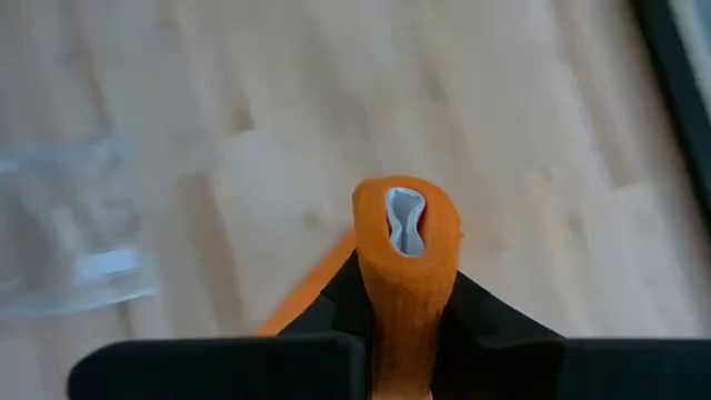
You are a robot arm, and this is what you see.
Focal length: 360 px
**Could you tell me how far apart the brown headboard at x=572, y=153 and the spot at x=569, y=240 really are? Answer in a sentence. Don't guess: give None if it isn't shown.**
None

**need distance the spot at x=48, y=61 to the spot at x=410, y=159
Tell me briefly.**
roughly 350 millimeters

**Does the photo show a grey core? (yes/no)**
yes

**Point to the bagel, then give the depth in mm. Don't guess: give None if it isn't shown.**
None

